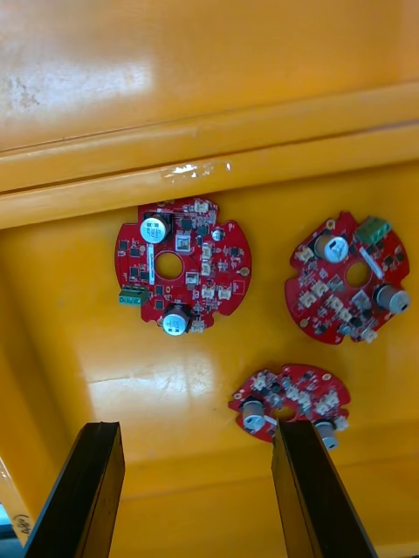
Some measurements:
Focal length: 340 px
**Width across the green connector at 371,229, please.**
around 1.8 centimeters

